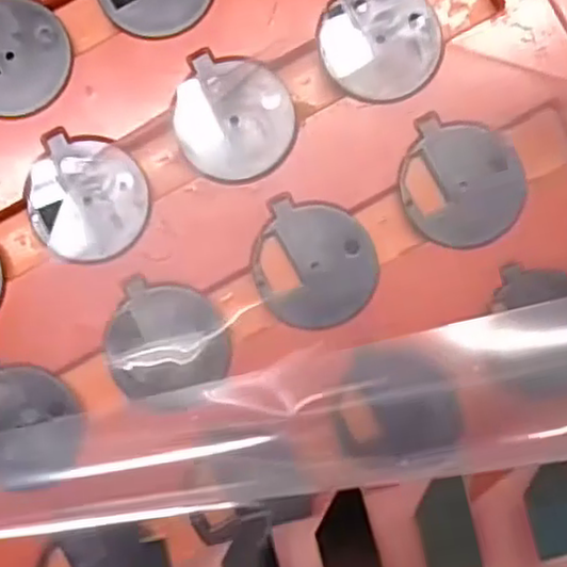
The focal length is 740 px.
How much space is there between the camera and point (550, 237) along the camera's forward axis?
0.589ft

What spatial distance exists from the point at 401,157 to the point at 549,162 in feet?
0.121

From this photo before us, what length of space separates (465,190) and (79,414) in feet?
0.353

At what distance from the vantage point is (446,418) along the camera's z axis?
179 millimetres

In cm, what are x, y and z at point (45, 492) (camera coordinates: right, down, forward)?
(-5.6, 4.9, 17.3)

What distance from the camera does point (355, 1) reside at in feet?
0.587

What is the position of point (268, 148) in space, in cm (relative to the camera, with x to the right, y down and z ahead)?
(-0.4, -3.3, 17.7)

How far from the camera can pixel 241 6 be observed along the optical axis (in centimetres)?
17.8

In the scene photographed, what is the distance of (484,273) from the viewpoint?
0.179 meters

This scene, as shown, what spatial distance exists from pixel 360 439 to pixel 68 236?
0.282ft

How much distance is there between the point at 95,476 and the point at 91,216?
0.204ft

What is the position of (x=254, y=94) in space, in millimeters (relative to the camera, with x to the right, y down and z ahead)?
(-7, -46, 178)

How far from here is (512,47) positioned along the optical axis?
0.584ft

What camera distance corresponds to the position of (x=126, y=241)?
0.578 ft

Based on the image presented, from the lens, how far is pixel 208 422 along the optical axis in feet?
0.588

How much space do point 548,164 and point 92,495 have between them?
0.446 feet

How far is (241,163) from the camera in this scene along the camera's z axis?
17.7 centimetres

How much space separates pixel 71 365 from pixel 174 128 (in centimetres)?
6.2
